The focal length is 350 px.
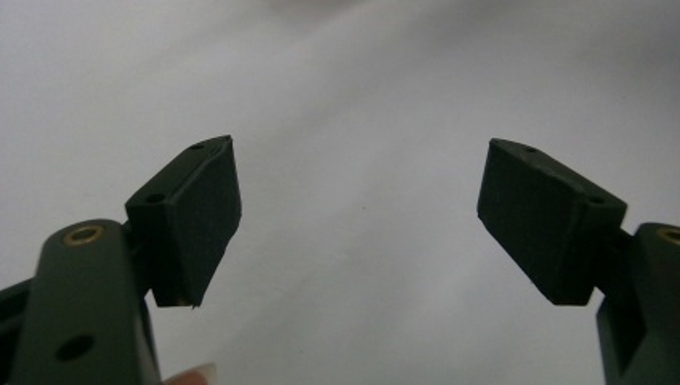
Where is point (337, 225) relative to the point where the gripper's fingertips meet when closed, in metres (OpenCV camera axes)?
(-0.006, 0.021, 0.064)

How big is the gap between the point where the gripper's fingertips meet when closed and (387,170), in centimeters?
8.1

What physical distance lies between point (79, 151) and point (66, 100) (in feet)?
0.134

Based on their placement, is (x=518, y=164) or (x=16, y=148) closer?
(x=518, y=164)

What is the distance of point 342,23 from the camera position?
238mm

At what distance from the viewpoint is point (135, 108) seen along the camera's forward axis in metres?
0.202

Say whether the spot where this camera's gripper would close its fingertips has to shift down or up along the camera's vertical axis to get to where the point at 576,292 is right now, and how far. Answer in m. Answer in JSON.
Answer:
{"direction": "down", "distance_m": 0.028}

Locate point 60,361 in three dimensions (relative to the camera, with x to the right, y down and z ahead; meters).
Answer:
(-0.038, 0.023, 0.047)

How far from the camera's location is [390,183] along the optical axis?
0.599 feet

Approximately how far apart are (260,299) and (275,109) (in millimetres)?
107

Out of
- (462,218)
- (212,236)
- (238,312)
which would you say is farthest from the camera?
(462,218)

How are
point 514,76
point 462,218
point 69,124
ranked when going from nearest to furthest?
point 462,218 → point 69,124 → point 514,76

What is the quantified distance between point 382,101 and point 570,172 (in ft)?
0.450

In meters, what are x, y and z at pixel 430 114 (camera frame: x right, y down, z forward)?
(0.053, -0.046, 0.204)

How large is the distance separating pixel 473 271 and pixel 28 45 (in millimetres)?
301

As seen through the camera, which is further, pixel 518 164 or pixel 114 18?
pixel 114 18

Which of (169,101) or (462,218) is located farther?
(169,101)

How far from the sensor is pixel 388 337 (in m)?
0.148

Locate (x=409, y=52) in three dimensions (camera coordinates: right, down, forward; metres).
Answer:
(0.045, -0.092, 0.227)

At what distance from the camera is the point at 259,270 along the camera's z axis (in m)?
0.160

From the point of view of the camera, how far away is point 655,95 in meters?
0.215

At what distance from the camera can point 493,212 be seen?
0.340 ft

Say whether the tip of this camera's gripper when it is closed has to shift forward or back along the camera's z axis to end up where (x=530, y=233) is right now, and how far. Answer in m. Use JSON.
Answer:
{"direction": "back", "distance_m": 0.019}

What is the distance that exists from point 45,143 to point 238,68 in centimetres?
11.4

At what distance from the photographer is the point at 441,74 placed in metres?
0.218

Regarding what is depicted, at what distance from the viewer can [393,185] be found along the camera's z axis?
0.598 feet

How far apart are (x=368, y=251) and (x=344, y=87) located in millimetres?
103
